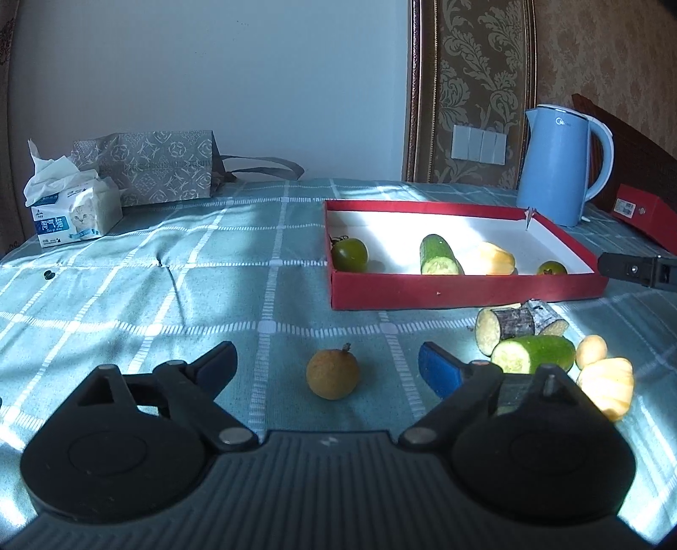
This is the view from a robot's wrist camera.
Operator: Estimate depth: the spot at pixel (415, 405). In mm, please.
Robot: roughly 163 millimetres
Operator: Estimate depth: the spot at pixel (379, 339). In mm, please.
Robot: roughly 216 millimetres
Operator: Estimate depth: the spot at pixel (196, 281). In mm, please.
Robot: roughly 274 millimetres
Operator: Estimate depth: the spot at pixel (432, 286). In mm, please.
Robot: roughly 234 millimetres
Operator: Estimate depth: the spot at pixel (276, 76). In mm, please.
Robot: roughly 654 millimetres
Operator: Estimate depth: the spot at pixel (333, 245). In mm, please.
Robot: roughly 280 millimetres
